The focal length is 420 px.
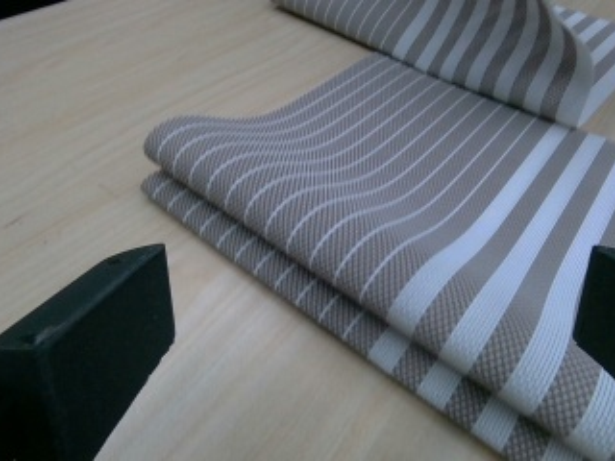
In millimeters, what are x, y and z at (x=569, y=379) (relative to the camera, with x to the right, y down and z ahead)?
(87, 49, 132)

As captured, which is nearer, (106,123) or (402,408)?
(402,408)

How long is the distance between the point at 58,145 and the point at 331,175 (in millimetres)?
178

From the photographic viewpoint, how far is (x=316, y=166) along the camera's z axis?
0.762ft

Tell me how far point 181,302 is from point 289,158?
0.303 feet

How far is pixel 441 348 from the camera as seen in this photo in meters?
0.145

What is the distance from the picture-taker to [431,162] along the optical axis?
0.252 m

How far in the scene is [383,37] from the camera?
13.54 inches

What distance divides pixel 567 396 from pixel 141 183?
0.219 meters

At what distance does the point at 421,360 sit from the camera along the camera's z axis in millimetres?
159

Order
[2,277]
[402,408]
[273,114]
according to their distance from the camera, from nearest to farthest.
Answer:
1. [402,408]
2. [2,277]
3. [273,114]

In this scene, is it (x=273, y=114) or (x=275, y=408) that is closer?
(x=275, y=408)

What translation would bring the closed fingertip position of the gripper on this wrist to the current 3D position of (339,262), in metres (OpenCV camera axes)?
(-0.005, 0.006, 0.054)

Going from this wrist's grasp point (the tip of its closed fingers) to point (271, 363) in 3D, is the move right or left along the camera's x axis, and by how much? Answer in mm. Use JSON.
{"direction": "left", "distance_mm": 32}

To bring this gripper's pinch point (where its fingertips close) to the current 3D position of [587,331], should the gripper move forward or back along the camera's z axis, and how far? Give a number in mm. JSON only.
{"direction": "back", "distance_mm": 32}

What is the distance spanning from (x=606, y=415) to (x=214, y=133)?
0.204 metres

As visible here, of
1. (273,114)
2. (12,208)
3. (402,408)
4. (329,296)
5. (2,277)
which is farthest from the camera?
(273,114)

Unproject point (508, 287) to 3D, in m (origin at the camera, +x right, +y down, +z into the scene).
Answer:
(0.084, 0.024, 0.167)

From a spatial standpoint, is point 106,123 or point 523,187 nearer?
point 523,187

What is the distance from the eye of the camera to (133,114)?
0.965ft

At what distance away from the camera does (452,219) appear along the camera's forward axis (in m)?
0.216

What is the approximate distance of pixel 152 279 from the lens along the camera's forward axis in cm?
7.8

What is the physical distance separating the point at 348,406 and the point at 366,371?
0.051 ft

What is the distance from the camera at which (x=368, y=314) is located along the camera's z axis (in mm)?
173

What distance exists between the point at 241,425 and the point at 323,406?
32 mm

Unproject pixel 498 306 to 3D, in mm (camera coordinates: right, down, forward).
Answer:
(72, 28, 151)

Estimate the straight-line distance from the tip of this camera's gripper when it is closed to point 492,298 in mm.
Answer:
71
